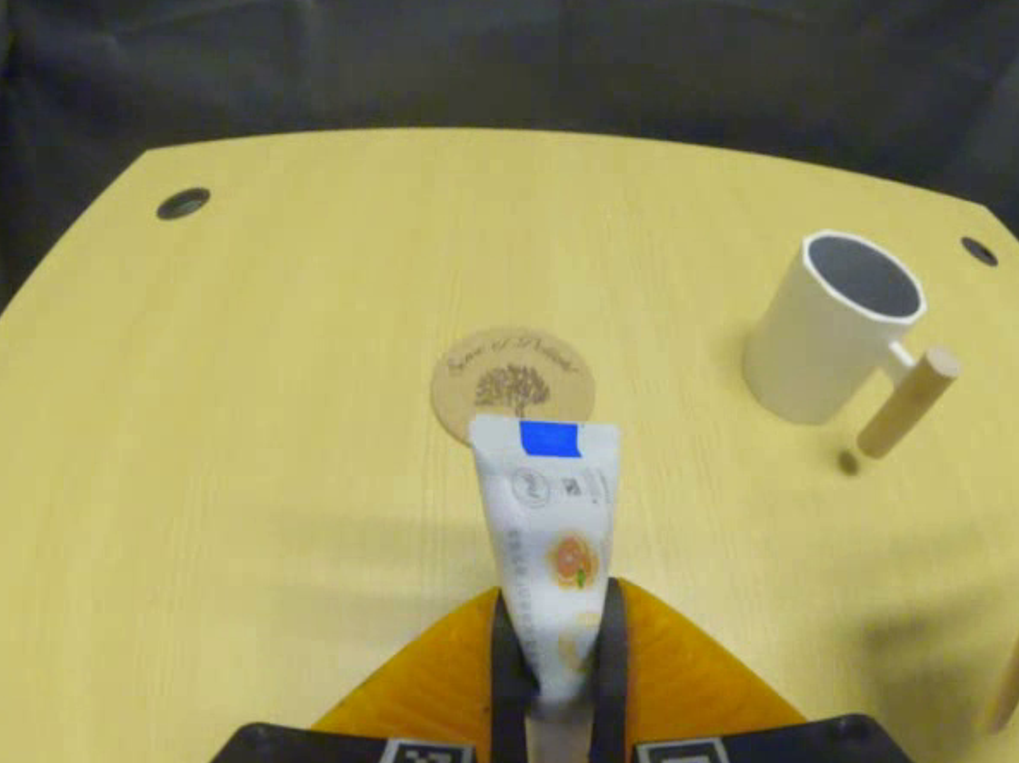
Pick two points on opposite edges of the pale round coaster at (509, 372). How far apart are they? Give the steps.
Physical span: about 9.8 cm
Opposite edges: (432, 393), (586, 366)
Span in pixels = sqrt((586 - 432)^2 + (393 - 366)^2) = 156 px
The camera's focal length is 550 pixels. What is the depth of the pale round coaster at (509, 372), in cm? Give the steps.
Depth = focal length * physical span / span in pixels = 550 * 9.8 / 156 = 34.6 cm
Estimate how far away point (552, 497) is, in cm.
12.1
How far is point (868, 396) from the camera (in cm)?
36.1
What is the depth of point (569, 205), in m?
0.48
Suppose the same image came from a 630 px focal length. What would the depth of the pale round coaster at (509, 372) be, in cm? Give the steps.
Depth = focal length * physical span / span in pixels = 630 * 9.8 / 156 = 39.6 cm
